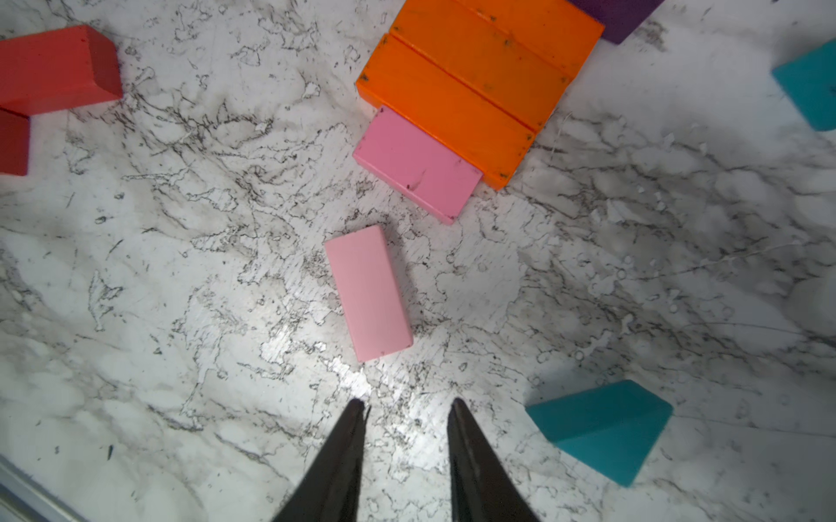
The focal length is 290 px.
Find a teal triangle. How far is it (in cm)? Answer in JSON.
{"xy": [601, 429], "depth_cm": 13.1}
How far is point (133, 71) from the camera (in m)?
0.16
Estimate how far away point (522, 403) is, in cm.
16.0
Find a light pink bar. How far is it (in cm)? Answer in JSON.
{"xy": [367, 293], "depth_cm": 14.7}
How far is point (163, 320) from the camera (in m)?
0.16
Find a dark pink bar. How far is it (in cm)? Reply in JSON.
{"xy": [418, 165], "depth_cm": 14.5}
